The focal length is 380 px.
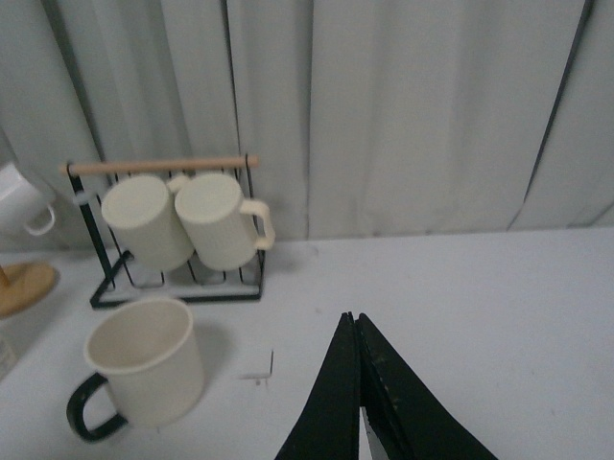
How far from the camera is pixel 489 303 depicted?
0.490m

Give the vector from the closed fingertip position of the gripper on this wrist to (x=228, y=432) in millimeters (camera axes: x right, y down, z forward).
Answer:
(-80, 160, 248)

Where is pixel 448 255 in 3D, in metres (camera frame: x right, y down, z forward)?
(0.216, 0.032, 0.584)

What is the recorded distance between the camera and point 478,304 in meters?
0.489

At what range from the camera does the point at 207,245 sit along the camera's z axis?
1.419 ft

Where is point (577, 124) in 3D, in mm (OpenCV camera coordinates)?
(362, -149, 508)

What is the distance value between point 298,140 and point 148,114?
0.198m

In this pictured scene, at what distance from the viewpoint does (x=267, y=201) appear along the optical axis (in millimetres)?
573

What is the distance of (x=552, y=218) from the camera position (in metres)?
0.616

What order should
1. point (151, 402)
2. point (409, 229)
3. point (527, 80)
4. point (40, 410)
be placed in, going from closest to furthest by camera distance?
point (151, 402) < point (40, 410) < point (527, 80) < point (409, 229)

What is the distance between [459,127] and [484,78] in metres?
0.068

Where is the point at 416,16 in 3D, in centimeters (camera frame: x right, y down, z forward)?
(12.7, -25.4, 44.1)

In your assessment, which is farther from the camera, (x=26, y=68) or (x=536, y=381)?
(x=26, y=68)

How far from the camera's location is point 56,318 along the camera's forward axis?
488 millimetres

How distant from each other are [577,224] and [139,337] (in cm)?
67.2

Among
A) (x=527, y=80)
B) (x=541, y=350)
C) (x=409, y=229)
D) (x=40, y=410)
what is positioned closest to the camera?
(x=40, y=410)

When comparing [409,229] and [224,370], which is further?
[409,229]

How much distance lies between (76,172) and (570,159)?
0.661 m

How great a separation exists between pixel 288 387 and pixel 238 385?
5.2 cm

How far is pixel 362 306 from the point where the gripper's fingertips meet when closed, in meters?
0.403

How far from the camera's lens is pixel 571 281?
1.715 feet

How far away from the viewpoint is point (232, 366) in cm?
41.5

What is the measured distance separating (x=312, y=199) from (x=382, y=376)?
50.4cm

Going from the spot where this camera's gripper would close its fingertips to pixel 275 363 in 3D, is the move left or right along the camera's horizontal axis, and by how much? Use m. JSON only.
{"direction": "left", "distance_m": 0.043}

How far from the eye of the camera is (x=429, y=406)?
67 millimetres

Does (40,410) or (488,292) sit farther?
(488,292)

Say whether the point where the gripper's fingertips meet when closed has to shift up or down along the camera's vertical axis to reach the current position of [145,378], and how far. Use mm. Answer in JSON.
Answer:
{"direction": "down", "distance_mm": 94}
